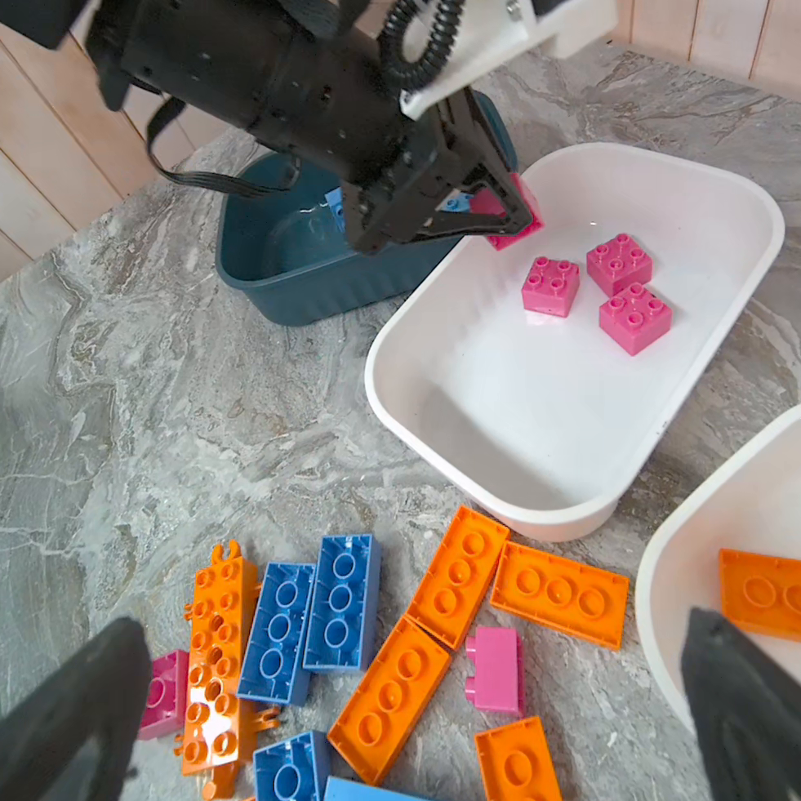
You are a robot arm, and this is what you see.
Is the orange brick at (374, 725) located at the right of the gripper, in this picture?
no
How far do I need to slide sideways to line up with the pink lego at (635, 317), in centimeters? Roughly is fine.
Maybe 15 centimeters to the right.
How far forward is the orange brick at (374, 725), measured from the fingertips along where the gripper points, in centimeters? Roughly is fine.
10 centimeters ahead.
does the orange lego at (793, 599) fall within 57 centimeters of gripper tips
yes
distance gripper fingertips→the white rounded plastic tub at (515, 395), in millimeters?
That's about 276 millimeters.
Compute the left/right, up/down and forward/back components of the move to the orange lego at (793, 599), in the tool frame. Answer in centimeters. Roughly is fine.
The hand-frame displacement from the fingertips to the orange lego at (793, 599) is 18 centimeters to the right, 13 centimeters down and 11 centimeters forward.
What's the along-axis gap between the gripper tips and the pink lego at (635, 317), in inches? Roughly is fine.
Approx. 10 inches.
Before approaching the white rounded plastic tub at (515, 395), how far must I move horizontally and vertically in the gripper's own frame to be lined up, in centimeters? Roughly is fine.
Shift 7 centimeters to the right and 11 centimeters down.
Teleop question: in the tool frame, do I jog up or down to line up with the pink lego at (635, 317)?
For pointing at the pink lego at (635, 317), the required vertical shift in the end effector's frame is down.
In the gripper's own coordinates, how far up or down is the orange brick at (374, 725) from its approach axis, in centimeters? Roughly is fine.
In gripper coordinates, the vertical correction needed to align with the orange brick at (374, 725) is 20 centimeters down.
